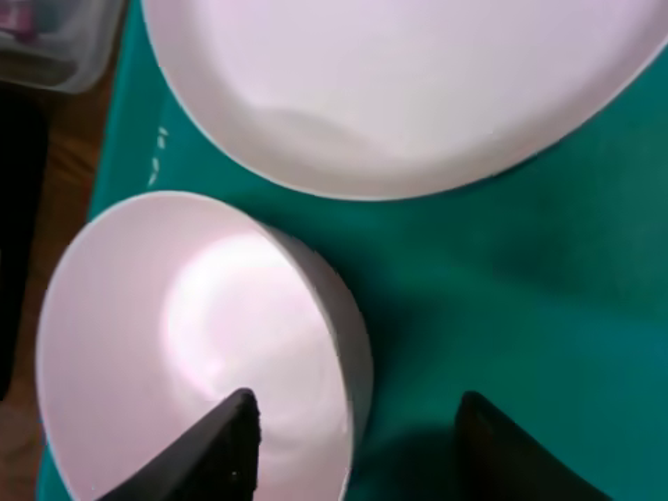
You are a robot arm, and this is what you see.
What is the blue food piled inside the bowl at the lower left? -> There's no food; that bowl is empty.
Which lies at a shorter distance from the camera: the pinkish-white bowl near <192, 347> or the point at <411, 82>? -> the point at <411, 82>
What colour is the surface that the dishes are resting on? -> Teal green
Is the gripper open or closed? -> Open
